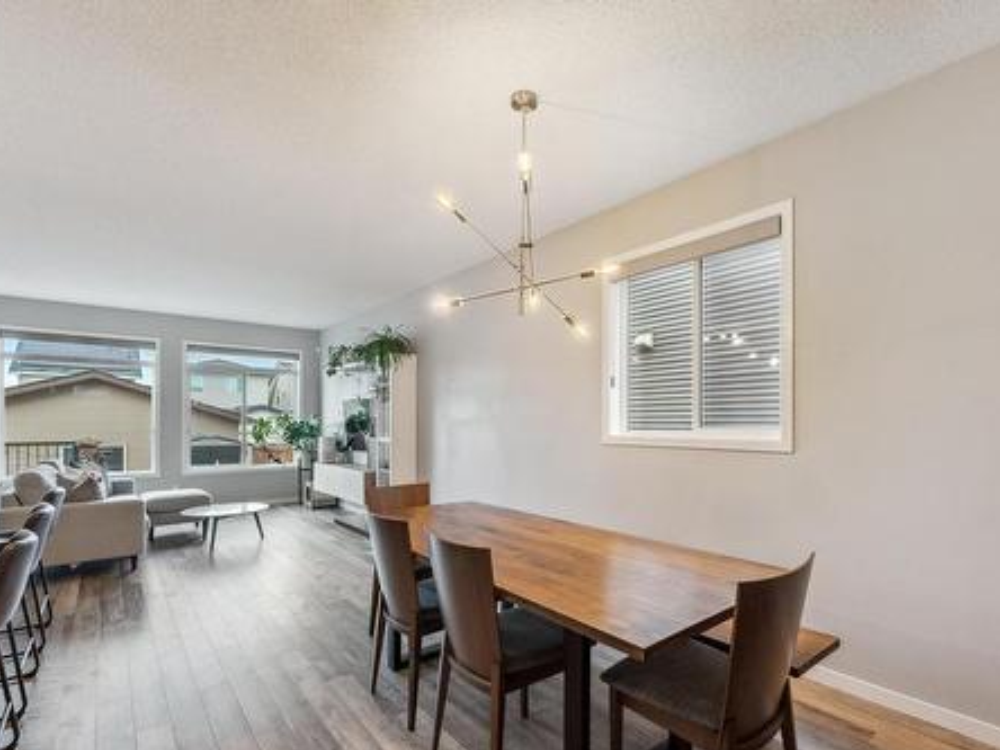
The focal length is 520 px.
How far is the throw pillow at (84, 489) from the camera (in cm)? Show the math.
Edges: (58, 484), (102, 478)
True span ≈ 36.0 cm
Span in the image = √((102 − 58)² + (484 − 478)²) = 44 px
Distance = focal length × true span ÷ span in the image = 520 × 36.0 ÷ 44 = 425.5 cm
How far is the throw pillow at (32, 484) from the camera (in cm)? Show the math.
Edges: (12, 486), (56, 486)
True span ≈ 31.7 cm
Span in the image = 56 − 12 = 44 px
Distance = focal length × true span ÷ span in the image = 520 × 31.7 ÷ 44 = 374.6 cm
